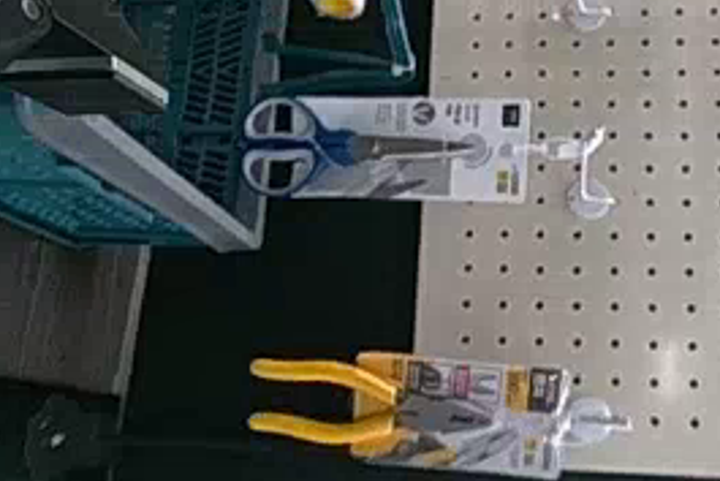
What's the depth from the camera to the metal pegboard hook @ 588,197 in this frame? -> The z-distance from the camera to the metal pegboard hook @ 588,197 is 0.471 m.
